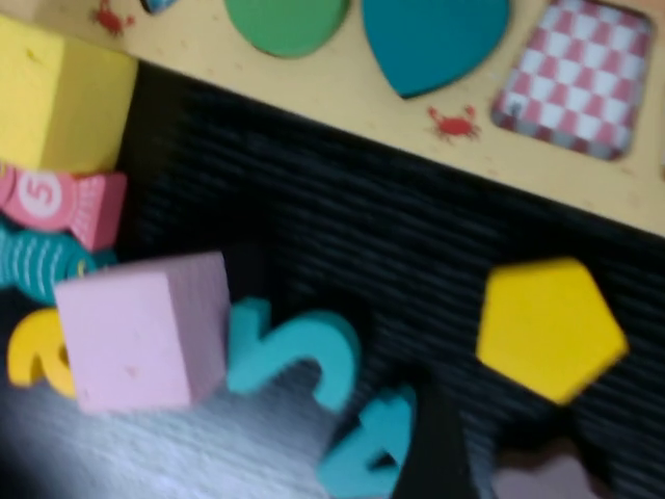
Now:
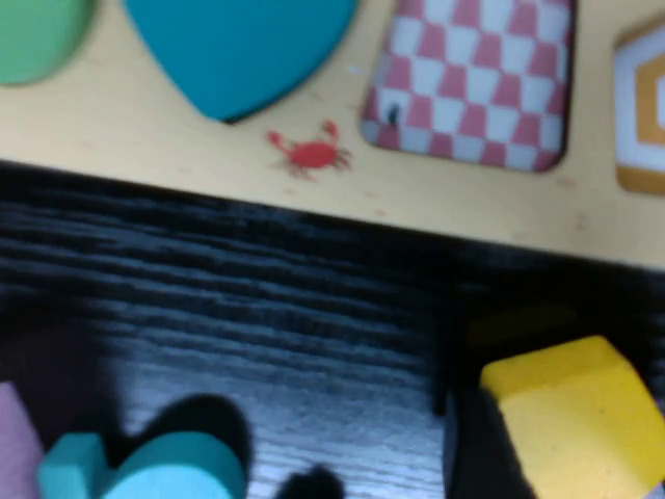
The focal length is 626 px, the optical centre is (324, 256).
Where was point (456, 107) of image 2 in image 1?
[558, 112]
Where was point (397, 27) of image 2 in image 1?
[525, 54]
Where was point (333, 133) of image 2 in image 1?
[471, 114]
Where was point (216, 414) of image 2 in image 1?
[350, 302]
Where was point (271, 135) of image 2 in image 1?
[430, 110]
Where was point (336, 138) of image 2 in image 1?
[472, 118]
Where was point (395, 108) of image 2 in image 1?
[516, 106]
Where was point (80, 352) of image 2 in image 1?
[272, 241]
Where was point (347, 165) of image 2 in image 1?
[476, 137]
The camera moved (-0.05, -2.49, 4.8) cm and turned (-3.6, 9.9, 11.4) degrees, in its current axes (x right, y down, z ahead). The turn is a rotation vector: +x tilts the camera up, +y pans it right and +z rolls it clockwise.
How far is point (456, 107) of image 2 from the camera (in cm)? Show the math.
In image 1: (558, 112)
Lens distortion: small
Without the rotation = (558, 112) rotated by (3.6, -9.9, -11.4) degrees = (409, 45)
Disparity in y = 45 − 107 = -62 px
Pixels from centre = 45 − 256 = -211 px
Depth = (focal length × move down − pixels from centre × move ahead) / disparity = (626 × (-2.49) − (-211) × 4.8) / (-62) = (-1558.74 − (-1012.8)) / (-62) = -545.94 / (-62) = 8.8 cm
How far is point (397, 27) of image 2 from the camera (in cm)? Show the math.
In image 1: (525, 54)
Lens distortion: small
Without the rotation = (525, 54) rotated by (3.6, -9.9, -11.4) degrees = (368, -8)
Disparity in y = -8 − 27 = -35 px
Pixels from centre = -8 − 256 = -264 px
Depth = (focal length × move down − pixels from centre × move ahead) / disparity = (626 × (-2.49) − (-264) × 4.8) / (-35) = (-1558.74 − (-1267.2)) / (-35) = -291.54 / (-35) = 8.3 cm
